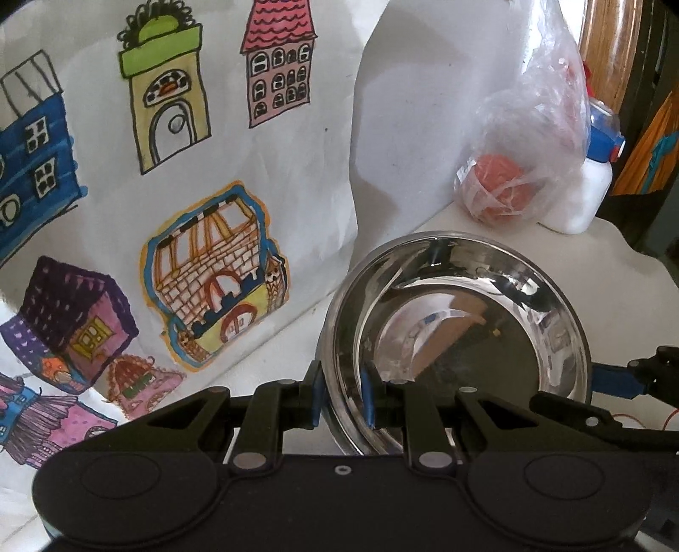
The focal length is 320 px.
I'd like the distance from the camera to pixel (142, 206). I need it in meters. 0.104 meters.
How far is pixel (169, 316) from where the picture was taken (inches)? 5.6 inches.
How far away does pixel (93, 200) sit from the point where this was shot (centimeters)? 8.5 centimeters.
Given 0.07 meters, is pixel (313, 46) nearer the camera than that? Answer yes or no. No.
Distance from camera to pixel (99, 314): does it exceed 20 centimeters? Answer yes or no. No.
